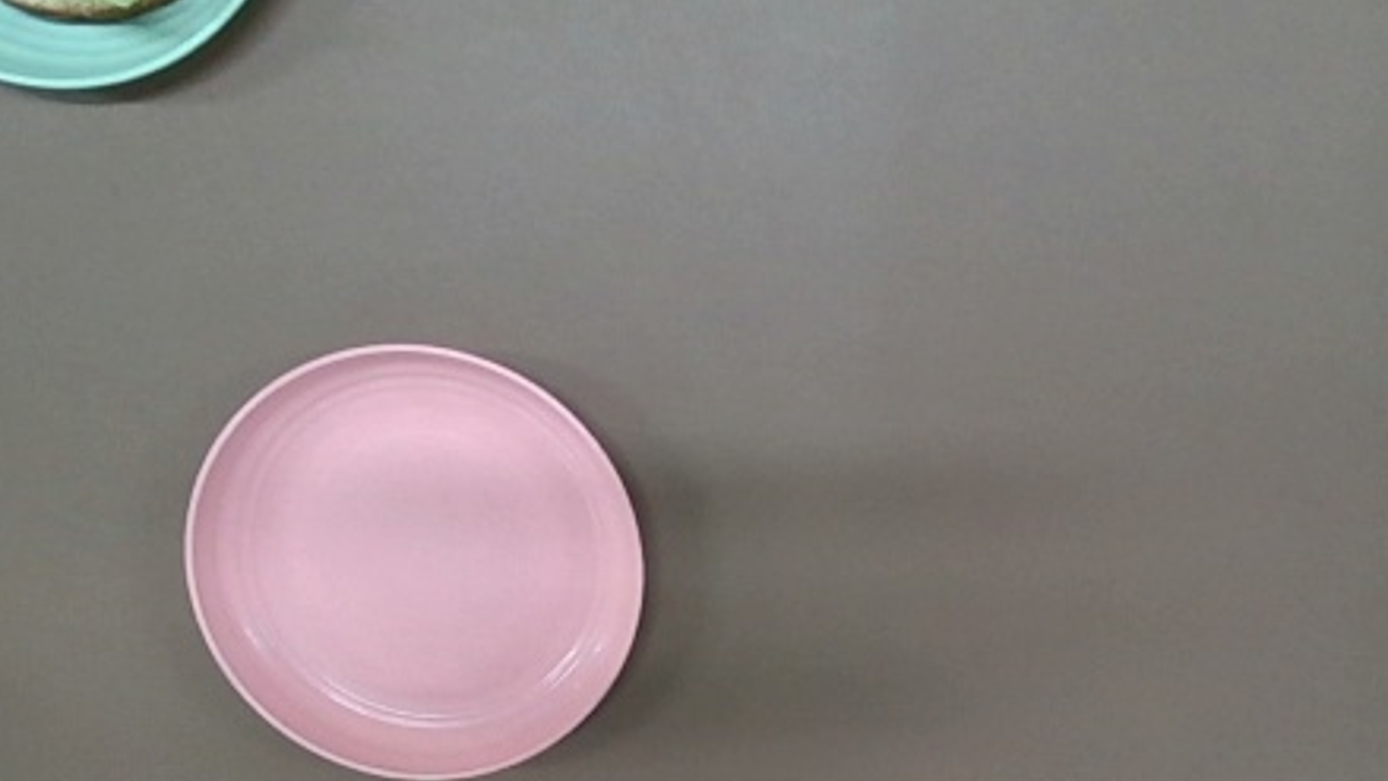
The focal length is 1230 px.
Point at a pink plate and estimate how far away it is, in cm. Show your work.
Pixel: (415, 564)
Opposite edges: (198, 490), (633, 635)
Apparent size = √((633 - 198)² + (635 - 490)²) = 459 px
Physical size ≈ 19.6 cm
Depth = focal length × physical size / apparent size = 1230 × 19.6 / 459 = 52.5 cm
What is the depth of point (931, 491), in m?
0.553
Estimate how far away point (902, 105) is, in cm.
50.7
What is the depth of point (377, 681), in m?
0.567
